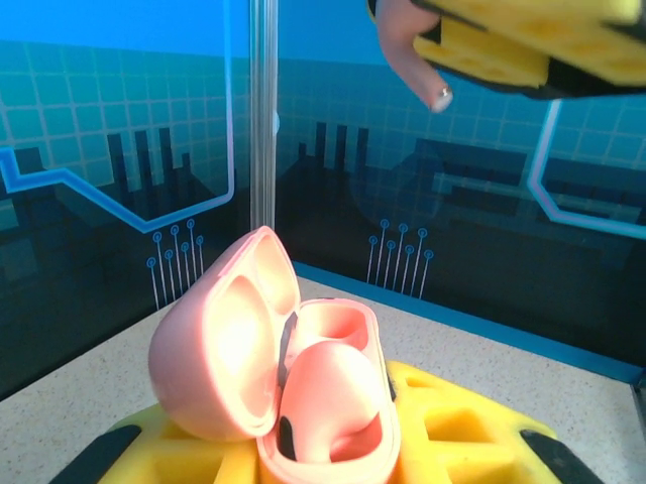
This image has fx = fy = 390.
Looking through the camera, the spot at (x=177, y=204) is about 66cm away.
Between the spot at (x=173, y=290) and the spot at (x=69, y=62), the one more in the foreground is the spot at (x=69, y=62).
The real-world distance between the spot at (x=173, y=290) and the spot at (x=177, y=204) is approximately 16cm.
The spot at (x=80, y=421) and the spot at (x=599, y=306) are 75cm apart.
From the viewpoint of this photo, the spot at (x=371, y=255) is 79cm away.
